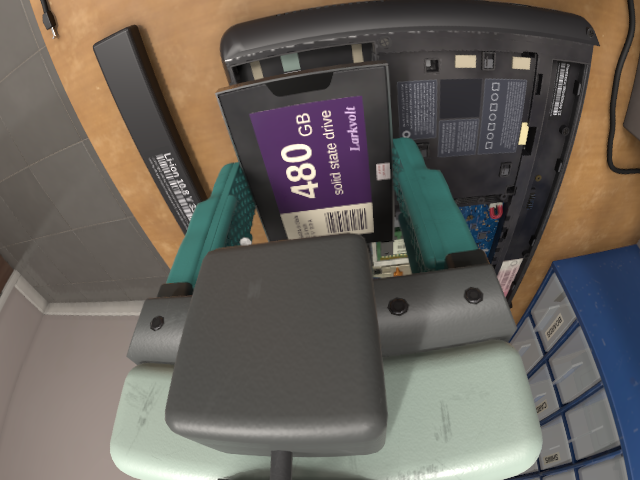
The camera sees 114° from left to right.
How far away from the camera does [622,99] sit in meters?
0.161

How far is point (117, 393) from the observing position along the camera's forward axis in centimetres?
129.0

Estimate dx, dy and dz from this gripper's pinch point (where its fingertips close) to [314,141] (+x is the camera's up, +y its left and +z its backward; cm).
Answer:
(1.1, 0.2, 1.6)

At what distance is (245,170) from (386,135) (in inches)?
2.66

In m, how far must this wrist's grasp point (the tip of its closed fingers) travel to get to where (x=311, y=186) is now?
0.008

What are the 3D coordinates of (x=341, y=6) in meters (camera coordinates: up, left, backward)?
(0.117, -0.011, -0.133)

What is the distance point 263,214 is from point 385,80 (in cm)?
9.1

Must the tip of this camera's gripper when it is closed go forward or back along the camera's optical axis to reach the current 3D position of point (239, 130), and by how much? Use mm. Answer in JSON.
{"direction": "back", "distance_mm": 21}

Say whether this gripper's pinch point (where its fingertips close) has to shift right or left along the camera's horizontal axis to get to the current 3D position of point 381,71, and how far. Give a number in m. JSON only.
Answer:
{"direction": "right", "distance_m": 0.025}

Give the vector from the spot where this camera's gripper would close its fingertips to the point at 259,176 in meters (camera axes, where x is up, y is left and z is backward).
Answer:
(-0.002, 0.029, 0.004)

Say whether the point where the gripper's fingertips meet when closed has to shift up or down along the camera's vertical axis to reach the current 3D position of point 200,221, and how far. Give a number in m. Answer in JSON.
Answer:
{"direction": "down", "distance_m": 0.026}

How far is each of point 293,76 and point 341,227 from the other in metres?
0.085

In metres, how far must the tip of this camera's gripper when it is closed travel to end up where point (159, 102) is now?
0.115

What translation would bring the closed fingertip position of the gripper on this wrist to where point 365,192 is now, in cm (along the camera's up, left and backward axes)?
(-0.9, -2.3, -0.4)

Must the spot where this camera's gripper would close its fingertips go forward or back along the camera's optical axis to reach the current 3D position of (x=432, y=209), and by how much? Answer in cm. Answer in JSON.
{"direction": "back", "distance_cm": 5.3}

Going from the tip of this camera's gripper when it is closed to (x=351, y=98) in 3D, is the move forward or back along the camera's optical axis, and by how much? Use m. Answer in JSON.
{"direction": "back", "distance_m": 0.031}

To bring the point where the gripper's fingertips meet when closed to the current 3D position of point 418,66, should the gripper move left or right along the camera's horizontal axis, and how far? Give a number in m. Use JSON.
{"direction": "right", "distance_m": 0.052}

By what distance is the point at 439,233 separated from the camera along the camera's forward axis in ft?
0.309

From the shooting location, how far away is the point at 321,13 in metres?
0.132

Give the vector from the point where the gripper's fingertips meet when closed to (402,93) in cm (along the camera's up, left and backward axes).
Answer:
(4.6, -4.5, -0.4)
